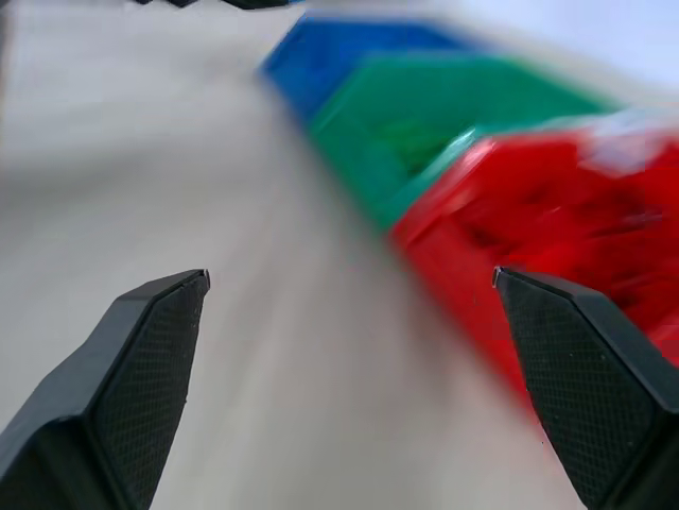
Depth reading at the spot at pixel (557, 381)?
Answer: 0.076 m from the camera.
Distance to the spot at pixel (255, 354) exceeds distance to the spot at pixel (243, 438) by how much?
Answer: About 0.031 m.
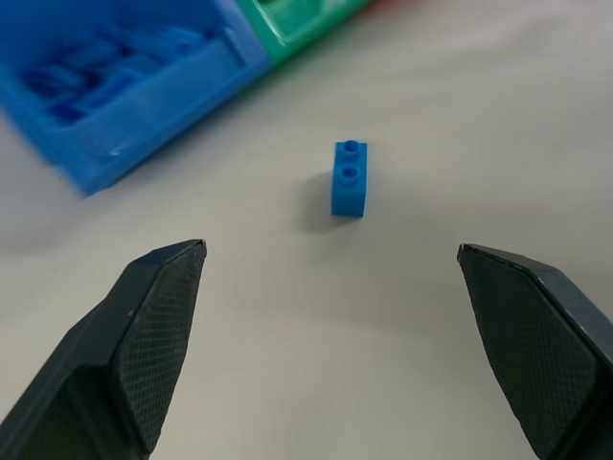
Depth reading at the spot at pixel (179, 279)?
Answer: 0.080 m from the camera.
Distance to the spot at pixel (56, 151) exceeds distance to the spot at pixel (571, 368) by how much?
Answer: About 0.124 m.
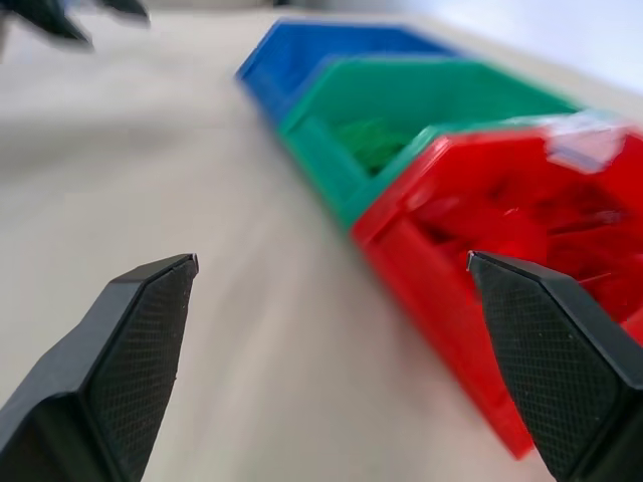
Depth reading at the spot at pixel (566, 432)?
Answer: 0.066 m from the camera.
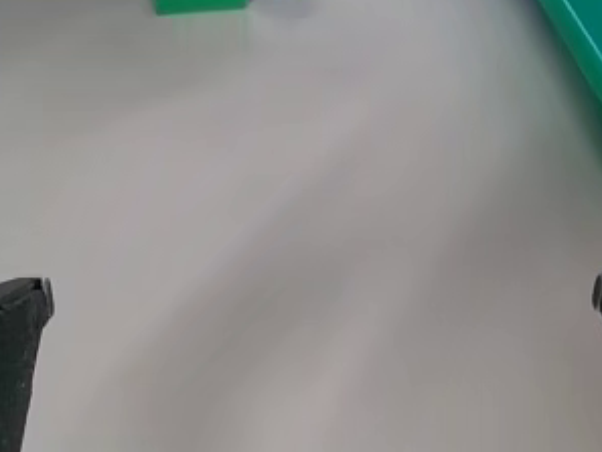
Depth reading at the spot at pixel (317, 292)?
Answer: 0.194 m from the camera.
